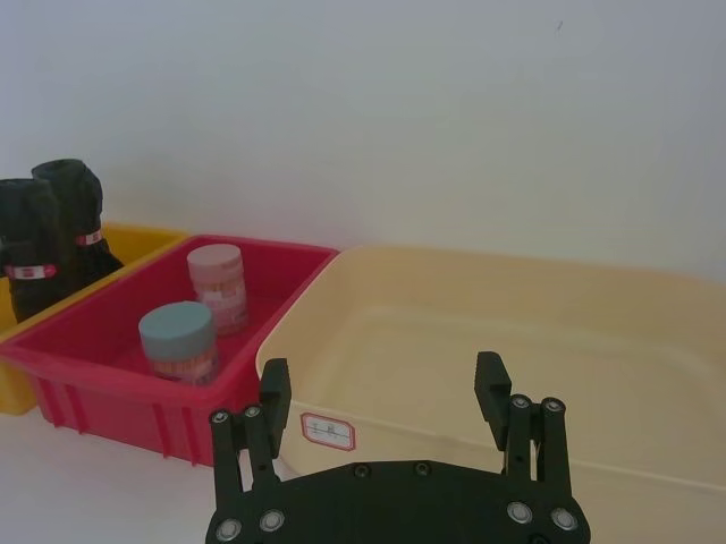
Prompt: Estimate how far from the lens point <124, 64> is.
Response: Roughly 18.1 in.

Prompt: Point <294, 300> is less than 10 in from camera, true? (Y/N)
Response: N.

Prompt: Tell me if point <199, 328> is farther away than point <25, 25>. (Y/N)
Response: N.

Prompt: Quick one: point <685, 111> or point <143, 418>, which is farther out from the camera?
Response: Point <685, 111>.

